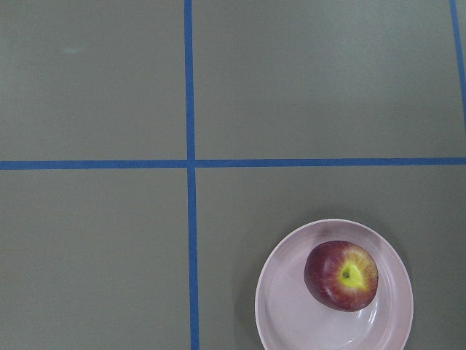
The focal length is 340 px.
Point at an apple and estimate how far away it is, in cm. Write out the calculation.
Pixel: (340, 270)
Edge pixels: (304, 276), (377, 276)
Size in pixels = 377 - 304 = 73 px
Real size ≈ 7.9 cm
Distance = focal length * real size / size in pixels = 340 * 7.9 / 73 = 36.8 cm
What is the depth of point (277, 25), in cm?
46.0
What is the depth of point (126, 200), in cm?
40.6
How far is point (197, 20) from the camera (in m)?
0.444
